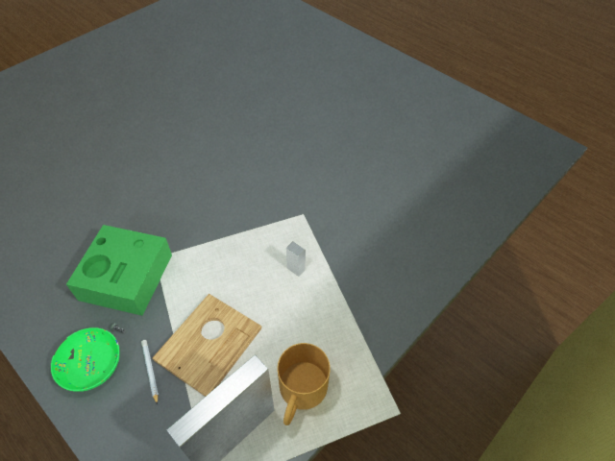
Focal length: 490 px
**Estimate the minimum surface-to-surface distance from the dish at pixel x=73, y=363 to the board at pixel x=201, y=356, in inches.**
about 2 in

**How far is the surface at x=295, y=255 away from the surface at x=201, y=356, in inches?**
about 9 in

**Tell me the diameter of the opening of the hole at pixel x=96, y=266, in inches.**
about 2 in

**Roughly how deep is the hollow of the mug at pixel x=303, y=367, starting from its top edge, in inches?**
about 3 in

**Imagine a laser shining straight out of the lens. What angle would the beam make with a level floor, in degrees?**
about 53 degrees

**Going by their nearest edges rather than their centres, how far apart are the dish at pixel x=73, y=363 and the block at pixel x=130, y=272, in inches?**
about 2 in

